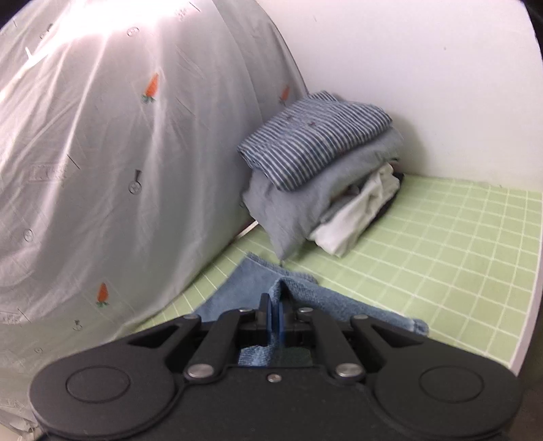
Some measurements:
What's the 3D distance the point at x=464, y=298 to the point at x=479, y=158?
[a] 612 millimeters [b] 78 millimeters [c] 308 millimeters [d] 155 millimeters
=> c
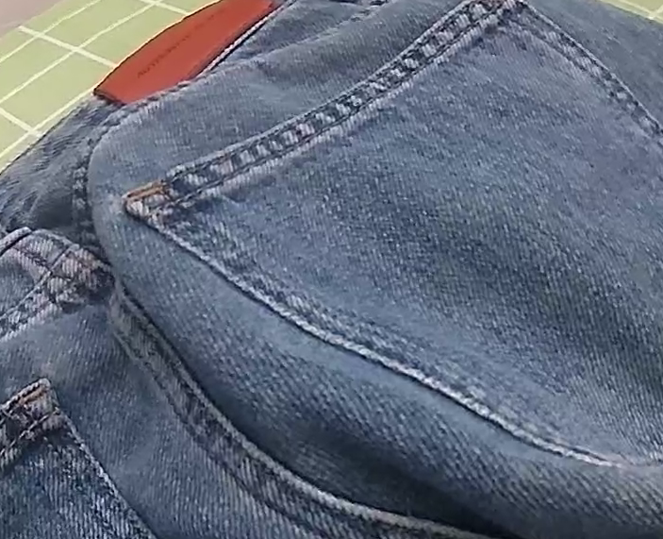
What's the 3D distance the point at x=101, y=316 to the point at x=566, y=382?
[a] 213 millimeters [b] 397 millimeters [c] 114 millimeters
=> c
